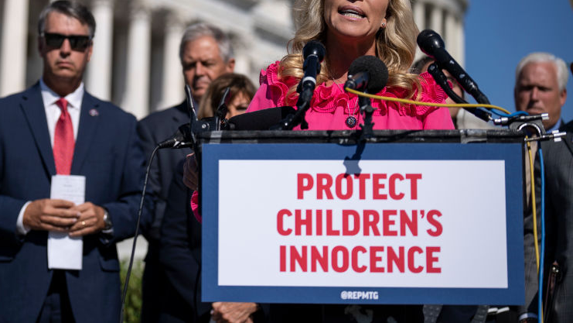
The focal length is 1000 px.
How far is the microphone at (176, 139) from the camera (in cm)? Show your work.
Opposite edges: (156, 146), (193, 146)
Real size parallel to the image plane ≈ 14.7 cm
Size in pixels = 193 - 156 = 37 px
Depth = focal length · real size / size in pixels = 1000 · 14.7 / 37 = 397.3 cm
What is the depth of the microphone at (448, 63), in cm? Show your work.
Opposite edges: (420, 32), (489, 102)
Real size parallel to the image plane ≈ 37.9 cm
Size in pixels = √((489 - 420)² + (102 - 32)²) = 98 px
Depth = focal length · real size / size in pixels = 1000 · 37.9 / 98 = 386.7 cm
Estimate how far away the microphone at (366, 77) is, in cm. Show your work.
Opposite edges: (347, 74), (388, 74)
Real size parallel to the image plane ≈ 14.7 cm
Size in pixels = 388 - 347 = 41 px
Depth = focal length · real size / size in pixels = 1000 · 14.7 / 41 = 358.5 cm
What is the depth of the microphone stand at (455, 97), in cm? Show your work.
Opposite edges: (427, 68), (491, 116)
Real size parallel to the image plane ≈ 31.2 cm
Size in pixels = √((491 - 427)² + (116 - 68)²) = 80 px
Depth = focal length · real size / size in pixels = 1000 · 31.2 / 80 = 390.0 cm
